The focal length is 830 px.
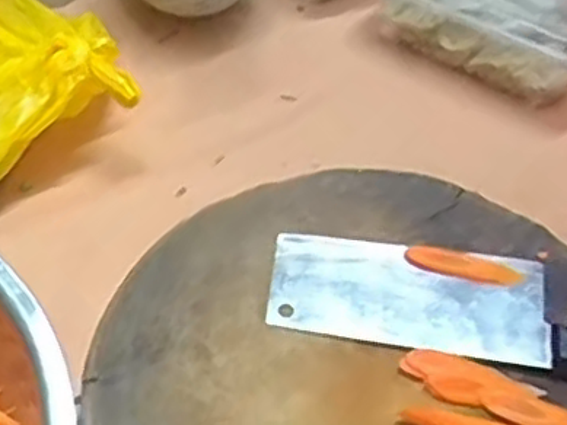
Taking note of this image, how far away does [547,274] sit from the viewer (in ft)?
1.942

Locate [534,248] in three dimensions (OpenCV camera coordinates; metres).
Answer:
(0.177, 0.025, 0.608)

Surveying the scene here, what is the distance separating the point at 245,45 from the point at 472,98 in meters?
0.224

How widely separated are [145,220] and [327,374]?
0.204 meters

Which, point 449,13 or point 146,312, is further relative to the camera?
point 449,13

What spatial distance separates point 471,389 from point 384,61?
373mm

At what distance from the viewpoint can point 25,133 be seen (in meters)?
0.637

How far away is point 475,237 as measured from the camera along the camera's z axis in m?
0.613

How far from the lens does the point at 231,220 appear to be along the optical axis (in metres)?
0.610

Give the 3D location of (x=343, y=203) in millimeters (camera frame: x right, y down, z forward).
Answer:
(43, -7, 620)

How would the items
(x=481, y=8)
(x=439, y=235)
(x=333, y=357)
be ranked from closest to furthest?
(x=333, y=357) < (x=439, y=235) < (x=481, y=8)

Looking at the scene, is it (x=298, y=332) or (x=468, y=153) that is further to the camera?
(x=468, y=153)

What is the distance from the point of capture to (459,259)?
59.1 centimetres

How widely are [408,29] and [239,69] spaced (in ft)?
0.545

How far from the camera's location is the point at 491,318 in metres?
0.577

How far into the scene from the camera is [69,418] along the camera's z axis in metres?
0.451

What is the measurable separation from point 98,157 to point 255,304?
208 mm

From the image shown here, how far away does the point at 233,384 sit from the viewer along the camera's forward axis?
0.526 meters

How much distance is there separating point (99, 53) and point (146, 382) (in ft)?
0.893

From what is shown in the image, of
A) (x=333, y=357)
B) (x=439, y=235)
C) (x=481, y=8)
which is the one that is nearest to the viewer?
(x=333, y=357)

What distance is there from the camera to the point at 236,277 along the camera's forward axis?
581 millimetres

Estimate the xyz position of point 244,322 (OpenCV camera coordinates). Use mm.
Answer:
(-27, 74, 560)
